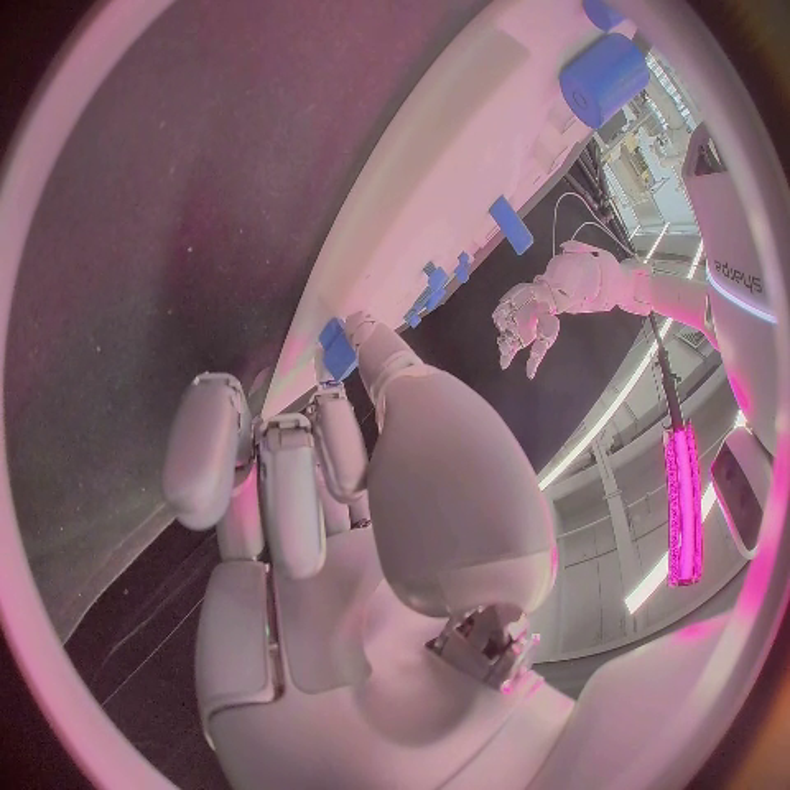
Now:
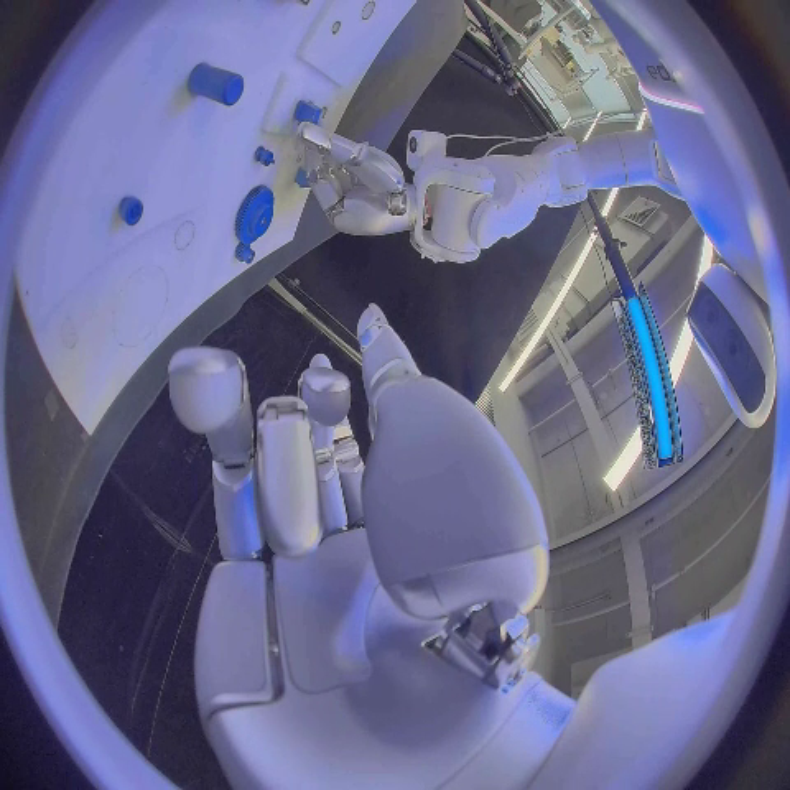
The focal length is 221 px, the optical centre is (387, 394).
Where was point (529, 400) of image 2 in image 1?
[563, 507]
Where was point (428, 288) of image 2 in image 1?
[497, 377]
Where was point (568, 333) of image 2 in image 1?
[613, 447]
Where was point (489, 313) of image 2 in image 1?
[547, 414]
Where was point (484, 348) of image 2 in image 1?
[536, 446]
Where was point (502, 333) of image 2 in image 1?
[555, 436]
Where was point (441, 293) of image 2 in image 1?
[508, 385]
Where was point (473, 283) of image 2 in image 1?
[537, 383]
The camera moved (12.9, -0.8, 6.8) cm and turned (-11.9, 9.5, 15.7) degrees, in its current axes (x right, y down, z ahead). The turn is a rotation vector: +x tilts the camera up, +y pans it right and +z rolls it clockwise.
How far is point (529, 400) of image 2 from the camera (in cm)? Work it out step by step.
Match in image 1: (563, 507)
Lens distortion: too large to triangulate
Estimated depth ≈ 262.1 cm
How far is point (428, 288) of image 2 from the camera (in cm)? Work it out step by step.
Match in image 1: (497, 377)
Lens distortion: too large to triangulate
Estimated depth ≈ 110.6 cm
